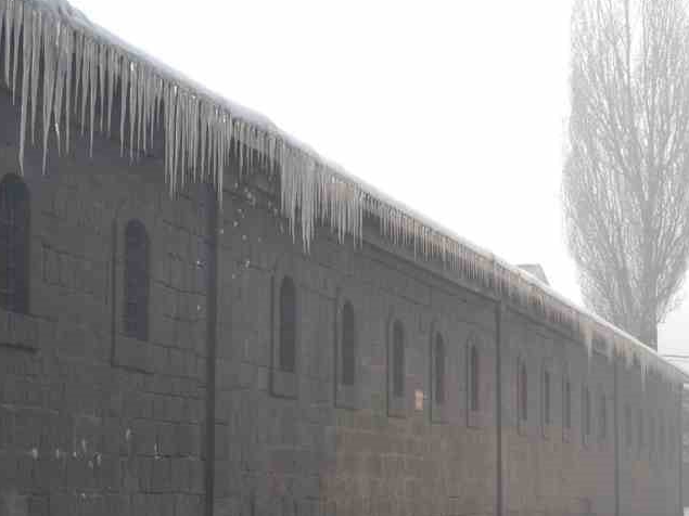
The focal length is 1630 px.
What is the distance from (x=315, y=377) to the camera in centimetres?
1990

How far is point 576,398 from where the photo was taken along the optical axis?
123ft

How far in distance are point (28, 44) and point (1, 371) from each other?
255 centimetres

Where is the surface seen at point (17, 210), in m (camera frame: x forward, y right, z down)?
(13.16, -2.67, -0.38)

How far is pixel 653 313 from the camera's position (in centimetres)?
5201

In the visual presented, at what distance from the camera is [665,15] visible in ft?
173

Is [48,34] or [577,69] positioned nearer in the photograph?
[48,34]

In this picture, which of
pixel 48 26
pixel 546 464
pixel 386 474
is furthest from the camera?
pixel 546 464

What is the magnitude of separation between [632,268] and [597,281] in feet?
3.89

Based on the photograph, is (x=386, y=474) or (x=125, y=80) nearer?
(x=125, y=80)

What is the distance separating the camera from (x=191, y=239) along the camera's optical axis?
54.1ft

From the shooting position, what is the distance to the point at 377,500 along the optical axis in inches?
866

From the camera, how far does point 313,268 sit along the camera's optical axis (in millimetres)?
20159

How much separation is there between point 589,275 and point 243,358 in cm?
3607

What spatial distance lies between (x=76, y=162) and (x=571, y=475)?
78.0 ft

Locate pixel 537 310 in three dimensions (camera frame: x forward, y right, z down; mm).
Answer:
(32922, 3800, 1033)

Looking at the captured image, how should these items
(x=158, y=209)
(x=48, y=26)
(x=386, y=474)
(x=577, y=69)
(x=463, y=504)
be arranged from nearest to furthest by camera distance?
(x=48, y=26), (x=158, y=209), (x=386, y=474), (x=463, y=504), (x=577, y=69)

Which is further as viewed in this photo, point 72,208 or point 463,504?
point 463,504

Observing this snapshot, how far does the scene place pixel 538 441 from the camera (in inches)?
1295

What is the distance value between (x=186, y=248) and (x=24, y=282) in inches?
134

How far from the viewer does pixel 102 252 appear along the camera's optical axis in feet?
47.5

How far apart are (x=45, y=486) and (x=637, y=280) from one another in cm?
4038

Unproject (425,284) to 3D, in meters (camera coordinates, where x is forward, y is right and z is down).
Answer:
(25.39, 1.24, 0.40)
